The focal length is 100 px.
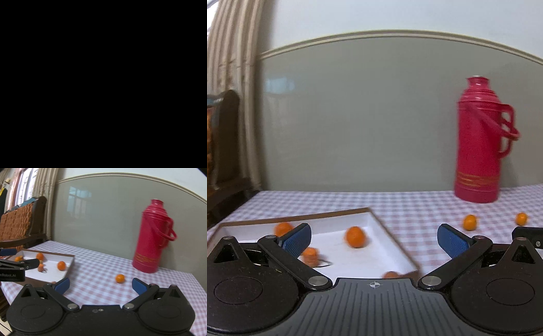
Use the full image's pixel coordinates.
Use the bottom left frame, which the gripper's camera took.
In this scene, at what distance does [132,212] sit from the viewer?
1.685 ft

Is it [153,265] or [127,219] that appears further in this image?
[127,219]

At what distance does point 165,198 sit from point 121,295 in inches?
22.95

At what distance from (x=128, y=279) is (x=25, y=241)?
0.70 meters

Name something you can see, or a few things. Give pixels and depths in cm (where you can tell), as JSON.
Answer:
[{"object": "red thermos", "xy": [152, 238], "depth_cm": 38.1}, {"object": "window", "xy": [24, 193]}]

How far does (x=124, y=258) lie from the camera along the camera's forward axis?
1.874 ft

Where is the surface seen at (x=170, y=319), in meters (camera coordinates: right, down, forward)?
(0.040, 0.037, 0.035)

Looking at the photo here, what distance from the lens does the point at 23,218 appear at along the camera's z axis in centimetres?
60.9

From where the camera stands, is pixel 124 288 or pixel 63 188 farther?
pixel 63 188

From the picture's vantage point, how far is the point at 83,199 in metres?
0.59

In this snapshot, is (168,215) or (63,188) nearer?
(168,215)

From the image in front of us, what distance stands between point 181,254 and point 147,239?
314mm

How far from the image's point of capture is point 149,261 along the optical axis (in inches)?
16.42

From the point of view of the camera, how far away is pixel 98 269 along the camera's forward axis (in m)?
0.42

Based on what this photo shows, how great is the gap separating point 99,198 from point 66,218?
301 millimetres

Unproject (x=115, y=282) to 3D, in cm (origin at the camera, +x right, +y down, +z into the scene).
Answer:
(5.3, 10.0, 34.8)

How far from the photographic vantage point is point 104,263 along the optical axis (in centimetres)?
48.3

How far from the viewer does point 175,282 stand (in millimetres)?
359
